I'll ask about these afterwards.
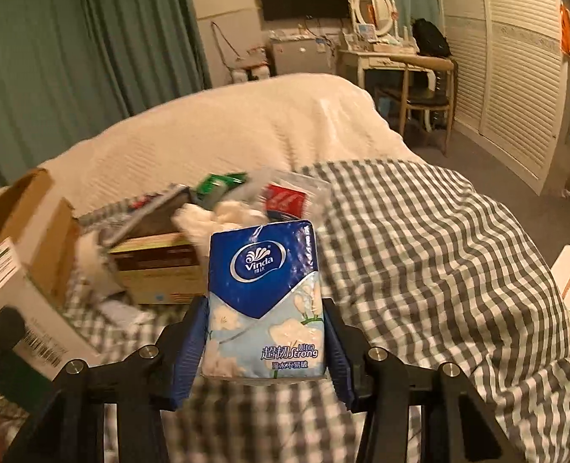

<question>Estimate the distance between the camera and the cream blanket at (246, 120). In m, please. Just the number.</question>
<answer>0.476</answer>
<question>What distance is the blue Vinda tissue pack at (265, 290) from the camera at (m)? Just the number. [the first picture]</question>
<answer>0.102</answer>
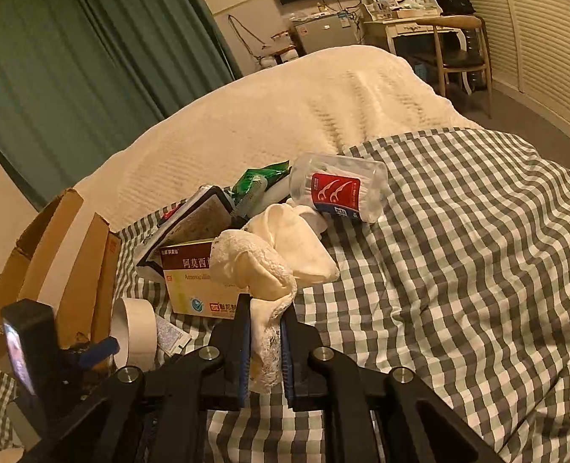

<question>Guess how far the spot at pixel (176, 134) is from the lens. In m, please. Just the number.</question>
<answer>0.467</answer>
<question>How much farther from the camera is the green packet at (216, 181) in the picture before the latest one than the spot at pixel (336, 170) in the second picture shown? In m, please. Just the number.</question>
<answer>0.103</answer>
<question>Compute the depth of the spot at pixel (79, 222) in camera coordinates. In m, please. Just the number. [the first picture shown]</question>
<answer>0.378</answer>
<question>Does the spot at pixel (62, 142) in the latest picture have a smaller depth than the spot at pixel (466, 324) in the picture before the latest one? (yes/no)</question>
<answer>no</answer>
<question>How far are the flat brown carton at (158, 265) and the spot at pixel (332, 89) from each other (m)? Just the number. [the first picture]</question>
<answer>0.554</answer>
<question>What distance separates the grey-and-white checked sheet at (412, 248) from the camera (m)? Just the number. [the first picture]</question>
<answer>0.251</answer>
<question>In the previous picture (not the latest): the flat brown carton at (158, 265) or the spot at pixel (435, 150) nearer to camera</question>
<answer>flat brown carton at (158, 265)</answer>
